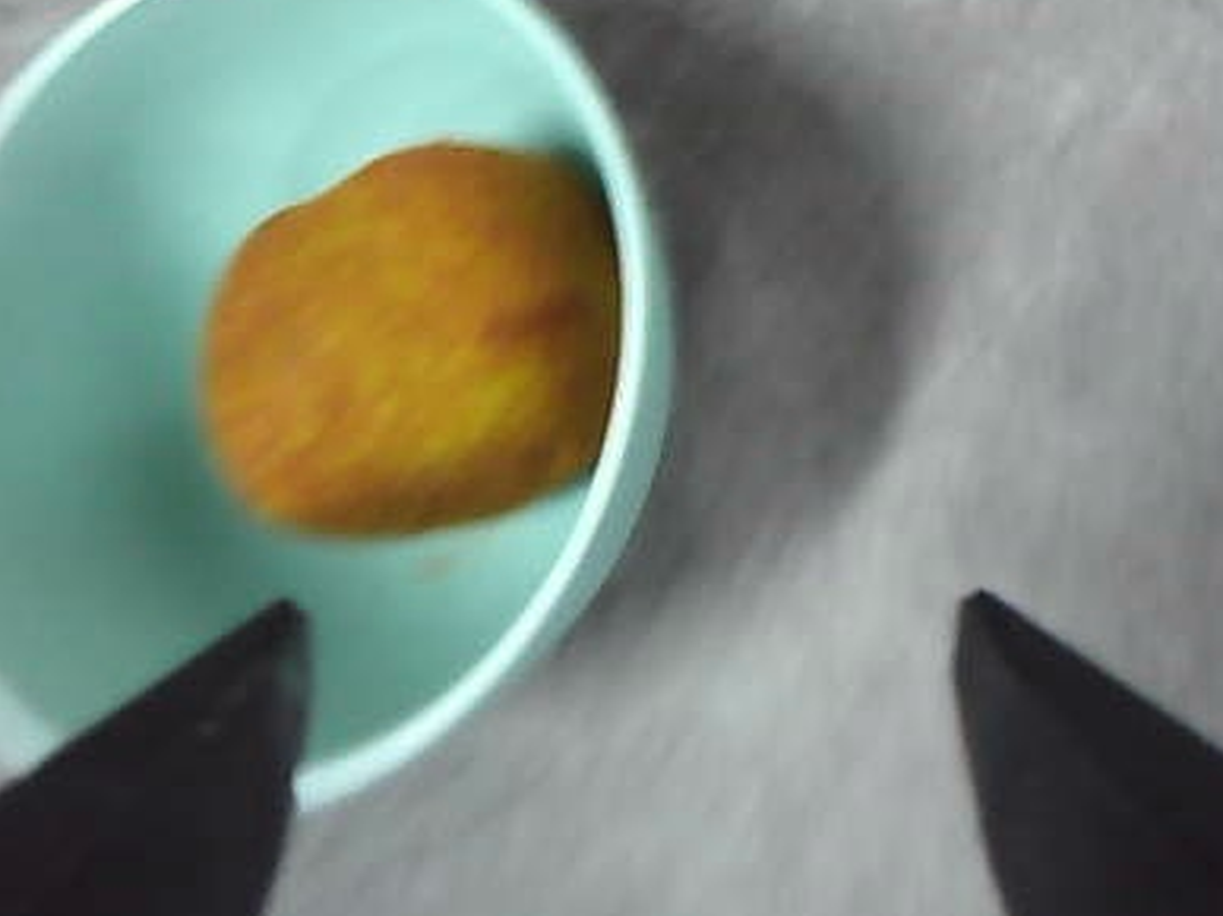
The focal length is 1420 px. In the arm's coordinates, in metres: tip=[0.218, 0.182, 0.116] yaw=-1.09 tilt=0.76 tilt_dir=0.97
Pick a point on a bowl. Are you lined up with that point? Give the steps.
Bowl: pixel (64, 307)
Going straight down, the gripper lands at: (897, 677)
Gap right in the image ~ -0.122 m
Gap up in the image ~ 0.057 m
Image right, in the arm's axes = (cos(yaw), sin(yaw)) = (cos(-1.09), sin(-1.09)) = (0.462, -0.887)
Image up, in the arm's axes = (-sin(yaw), cos(yaw)) = (0.887, 0.462)
Move = gap right * image right + gap up * image up = -0.122 * (0.462, -0.887) + 0.057 * (0.887, 0.462) = (-0.006, 0.135) m
New position = tip + move = (0.218, 0.182) + (-0.006, 0.135) = (0.212, 0.317) m
Length of the move = sqrt((-0.006)**2 + 0.135**2) = 0.135 m
Lined up (within 0.02 m)? 0.135 >= 0.02, so no
